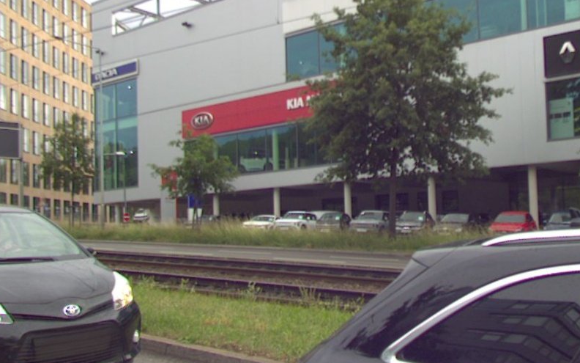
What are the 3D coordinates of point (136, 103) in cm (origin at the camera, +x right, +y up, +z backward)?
(-1201, 600, -5861)

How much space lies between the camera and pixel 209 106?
53.0m

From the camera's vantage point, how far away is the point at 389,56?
27231 mm

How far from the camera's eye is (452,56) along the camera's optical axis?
1092 inches

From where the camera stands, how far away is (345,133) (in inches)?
1113

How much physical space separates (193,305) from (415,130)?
19206 millimetres

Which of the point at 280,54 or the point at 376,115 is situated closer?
the point at 376,115

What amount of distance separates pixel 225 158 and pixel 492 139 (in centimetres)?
1345

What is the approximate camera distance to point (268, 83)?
161ft

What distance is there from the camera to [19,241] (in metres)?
7.53

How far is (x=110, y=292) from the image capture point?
6028 millimetres

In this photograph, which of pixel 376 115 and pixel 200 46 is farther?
pixel 200 46

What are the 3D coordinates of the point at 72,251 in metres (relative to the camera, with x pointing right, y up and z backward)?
(-1.95, -0.62, -6.74)

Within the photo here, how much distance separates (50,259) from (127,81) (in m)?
55.1

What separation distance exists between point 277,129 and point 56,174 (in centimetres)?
1399

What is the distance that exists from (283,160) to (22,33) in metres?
35.0

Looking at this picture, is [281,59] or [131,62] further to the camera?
[131,62]

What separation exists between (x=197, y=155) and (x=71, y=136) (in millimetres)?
12871

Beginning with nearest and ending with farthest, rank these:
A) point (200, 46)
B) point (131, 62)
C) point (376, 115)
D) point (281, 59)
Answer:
point (376, 115) → point (281, 59) → point (200, 46) → point (131, 62)

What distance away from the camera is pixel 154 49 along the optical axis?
189 feet

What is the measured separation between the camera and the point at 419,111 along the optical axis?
33.4 meters

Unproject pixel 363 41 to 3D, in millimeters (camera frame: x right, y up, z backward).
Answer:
(3095, 5682, -30452)

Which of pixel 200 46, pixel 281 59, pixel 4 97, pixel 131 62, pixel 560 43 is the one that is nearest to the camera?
pixel 560 43
